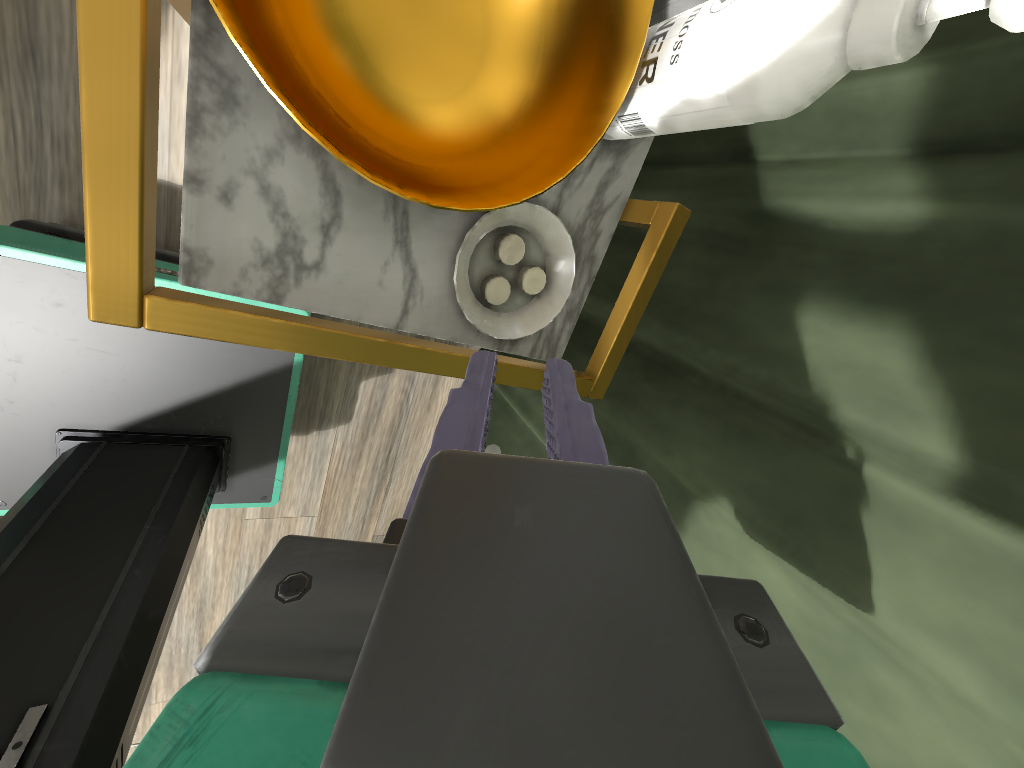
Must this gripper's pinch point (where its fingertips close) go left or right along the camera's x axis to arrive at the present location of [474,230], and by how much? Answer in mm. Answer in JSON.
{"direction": "left", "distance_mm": 29}

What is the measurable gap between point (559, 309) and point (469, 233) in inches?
3.80

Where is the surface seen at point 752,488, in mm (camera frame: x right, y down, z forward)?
(260, 113, 399)

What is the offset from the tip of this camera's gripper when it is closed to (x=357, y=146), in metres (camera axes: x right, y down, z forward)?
(-0.083, -0.116, 0.020)

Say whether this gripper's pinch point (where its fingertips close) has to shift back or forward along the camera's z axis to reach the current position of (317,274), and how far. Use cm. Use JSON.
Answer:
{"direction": "forward", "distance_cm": 7.0}

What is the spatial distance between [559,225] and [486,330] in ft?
0.31

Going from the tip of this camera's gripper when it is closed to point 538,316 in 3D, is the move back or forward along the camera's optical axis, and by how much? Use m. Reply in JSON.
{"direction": "forward", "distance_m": 0.136}

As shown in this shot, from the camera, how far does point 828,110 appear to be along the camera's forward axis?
38.2 cm

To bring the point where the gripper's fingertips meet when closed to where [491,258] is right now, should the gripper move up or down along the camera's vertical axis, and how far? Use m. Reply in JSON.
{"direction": "up", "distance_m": 0.089}

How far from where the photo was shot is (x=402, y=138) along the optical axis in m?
0.21

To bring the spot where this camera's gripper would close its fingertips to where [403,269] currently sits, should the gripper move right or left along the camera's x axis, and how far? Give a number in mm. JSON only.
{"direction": "left", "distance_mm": 80}

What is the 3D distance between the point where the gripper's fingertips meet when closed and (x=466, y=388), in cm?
4.4

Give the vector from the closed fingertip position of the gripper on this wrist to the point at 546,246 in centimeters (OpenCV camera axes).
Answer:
(2.3, -10.2, 12.1)

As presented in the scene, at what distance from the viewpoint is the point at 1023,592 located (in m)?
0.27

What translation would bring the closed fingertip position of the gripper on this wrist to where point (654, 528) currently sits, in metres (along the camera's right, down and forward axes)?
(0.012, 0.022, -0.127)

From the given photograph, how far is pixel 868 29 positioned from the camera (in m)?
0.13

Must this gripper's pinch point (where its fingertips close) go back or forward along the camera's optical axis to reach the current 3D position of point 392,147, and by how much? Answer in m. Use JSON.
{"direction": "forward", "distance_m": 0.042}

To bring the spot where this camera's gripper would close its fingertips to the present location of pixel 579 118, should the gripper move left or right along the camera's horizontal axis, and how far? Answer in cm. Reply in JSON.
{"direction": "right", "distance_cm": 3.4}

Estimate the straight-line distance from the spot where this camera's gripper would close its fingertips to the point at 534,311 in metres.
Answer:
0.15

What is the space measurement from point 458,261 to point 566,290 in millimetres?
94
